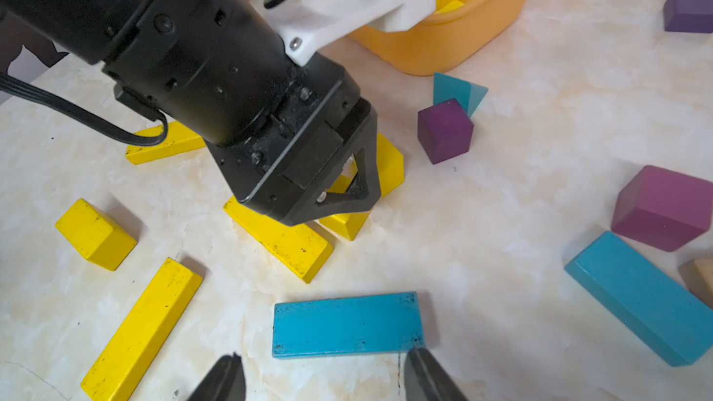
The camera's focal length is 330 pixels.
To center the gripper on the yellow cube at pixel 99,239, go left or right?
Left.
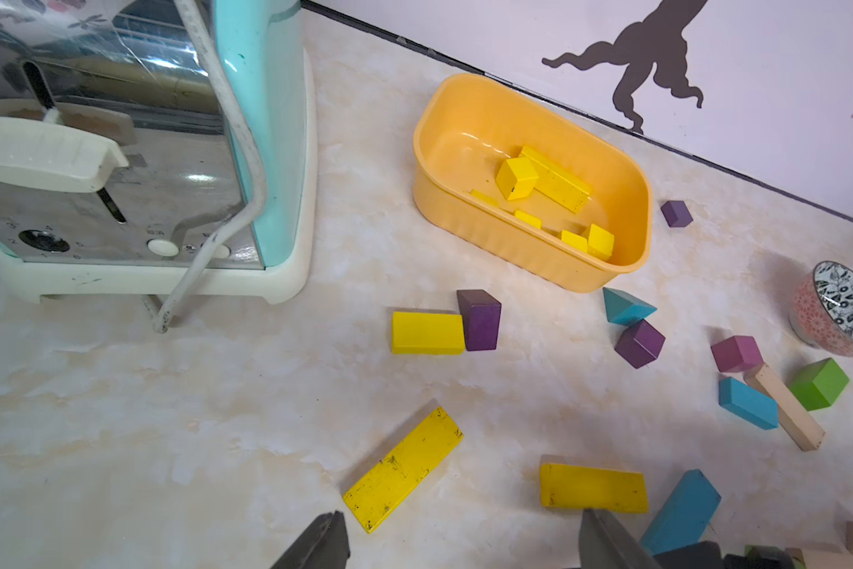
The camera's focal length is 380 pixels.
To center the gripper on the purple block at pixel 641,341, go left or right?
Right.
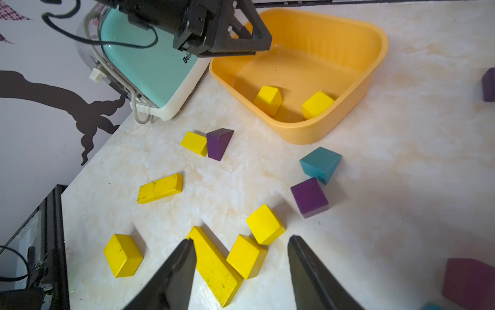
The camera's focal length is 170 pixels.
To center the gripper on the cube at pixel 124,256, go left or right?
Left.
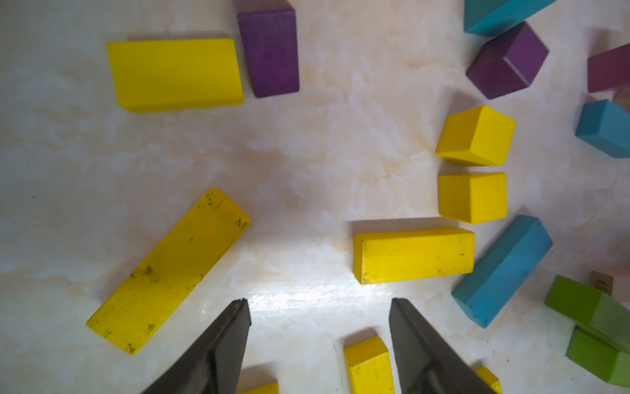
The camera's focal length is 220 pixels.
To center the gripper on the yellow building block at pixel 132,315, go left or right?
Left.
